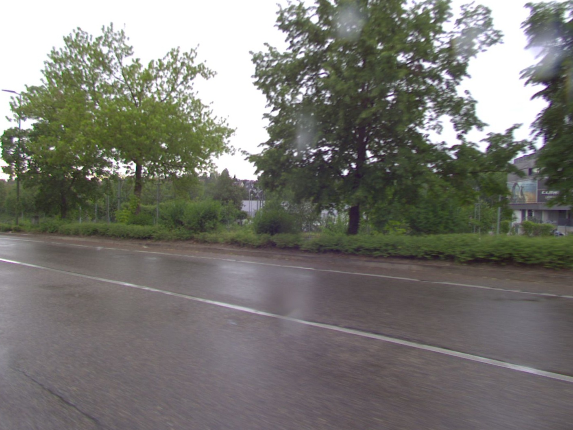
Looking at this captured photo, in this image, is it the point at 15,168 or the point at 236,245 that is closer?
the point at 236,245

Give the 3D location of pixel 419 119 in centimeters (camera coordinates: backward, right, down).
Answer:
(-1041, 336, -235)

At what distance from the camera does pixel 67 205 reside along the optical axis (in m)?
22.6

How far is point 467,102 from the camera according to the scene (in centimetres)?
1010

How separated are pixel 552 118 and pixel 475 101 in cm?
217

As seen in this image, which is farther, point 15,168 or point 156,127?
point 15,168

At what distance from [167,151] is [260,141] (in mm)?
7089

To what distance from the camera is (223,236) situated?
13593 mm

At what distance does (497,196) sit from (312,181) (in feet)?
17.2

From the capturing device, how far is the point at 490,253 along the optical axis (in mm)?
8359

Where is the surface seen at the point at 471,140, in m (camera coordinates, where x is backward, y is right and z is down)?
(-12.54, 5.61, -2.20)

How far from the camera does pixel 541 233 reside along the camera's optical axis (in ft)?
28.0

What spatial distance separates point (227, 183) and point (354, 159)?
2670 inches

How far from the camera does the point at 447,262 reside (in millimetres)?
8777

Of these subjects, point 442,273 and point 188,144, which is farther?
point 188,144

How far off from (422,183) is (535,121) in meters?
3.24

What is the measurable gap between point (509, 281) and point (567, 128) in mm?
5302

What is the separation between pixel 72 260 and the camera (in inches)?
409

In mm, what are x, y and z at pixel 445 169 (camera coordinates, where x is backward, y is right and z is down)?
(-11081, 4276, -1181)

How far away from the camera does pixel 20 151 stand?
22583mm

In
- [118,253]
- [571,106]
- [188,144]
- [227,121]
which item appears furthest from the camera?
[227,121]

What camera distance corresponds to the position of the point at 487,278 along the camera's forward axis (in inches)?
309

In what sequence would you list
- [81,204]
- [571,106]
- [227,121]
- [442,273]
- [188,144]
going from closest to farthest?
[442,273] < [571,106] < [188,144] < [227,121] < [81,204]
